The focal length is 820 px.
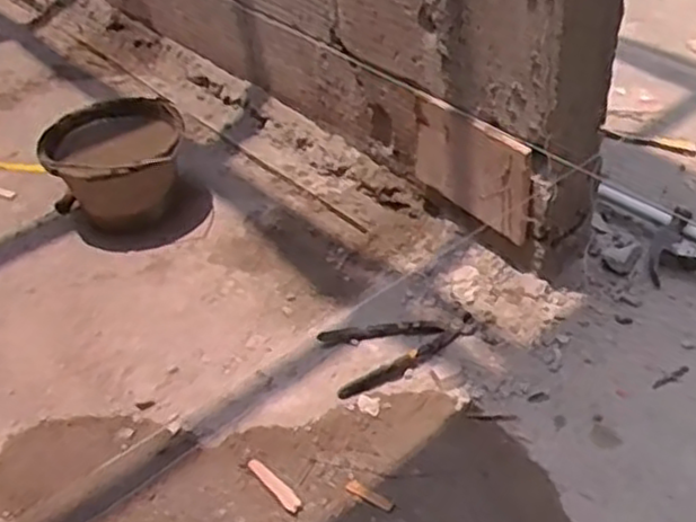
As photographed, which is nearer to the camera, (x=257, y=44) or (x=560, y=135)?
(x=560, y=135)

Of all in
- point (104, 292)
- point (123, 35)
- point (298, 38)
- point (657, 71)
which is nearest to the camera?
point (104, 292)

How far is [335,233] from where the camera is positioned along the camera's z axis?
1373 millimetres

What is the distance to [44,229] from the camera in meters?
1.49

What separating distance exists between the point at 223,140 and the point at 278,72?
0.19 m

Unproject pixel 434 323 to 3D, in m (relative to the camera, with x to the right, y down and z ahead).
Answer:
(0.122, 0.087, 1.142)

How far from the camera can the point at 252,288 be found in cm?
129.7

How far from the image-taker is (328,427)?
3.408 feet

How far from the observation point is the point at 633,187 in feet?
4.38

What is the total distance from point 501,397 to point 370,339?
197 mm

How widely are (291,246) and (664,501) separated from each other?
70.3 centimetres

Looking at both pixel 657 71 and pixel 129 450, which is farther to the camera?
pixel 657 71

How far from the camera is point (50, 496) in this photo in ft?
3.34

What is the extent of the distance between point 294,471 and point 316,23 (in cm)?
73.7

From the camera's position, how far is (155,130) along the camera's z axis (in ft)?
4.73

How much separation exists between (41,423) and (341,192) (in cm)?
60.9

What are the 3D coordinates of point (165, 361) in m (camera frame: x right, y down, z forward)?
(-0.259, 0.143, 1.179)

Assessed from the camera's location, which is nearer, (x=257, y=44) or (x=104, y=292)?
(x=104, y=292)

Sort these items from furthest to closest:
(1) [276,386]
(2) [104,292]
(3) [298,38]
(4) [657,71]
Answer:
1. (4) [657,71]
2. (3) [298,38]
3. (2) [104,292]
4. (1) [276,386]

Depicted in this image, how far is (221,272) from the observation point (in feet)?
4.39

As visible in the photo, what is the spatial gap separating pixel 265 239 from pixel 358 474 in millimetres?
523

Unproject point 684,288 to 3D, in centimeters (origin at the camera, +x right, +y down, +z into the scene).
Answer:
(48.8, 3.9, 117.0)

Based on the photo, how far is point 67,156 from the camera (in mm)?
1408
